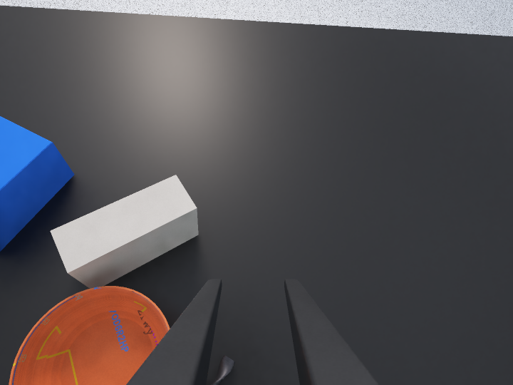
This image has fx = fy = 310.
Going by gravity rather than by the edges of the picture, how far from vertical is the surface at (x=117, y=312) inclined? About 45 deg
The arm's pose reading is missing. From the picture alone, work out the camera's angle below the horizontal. About 60 deg
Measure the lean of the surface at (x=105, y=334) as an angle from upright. About 90 deg
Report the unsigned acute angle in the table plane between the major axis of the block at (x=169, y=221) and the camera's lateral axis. About 34 deg
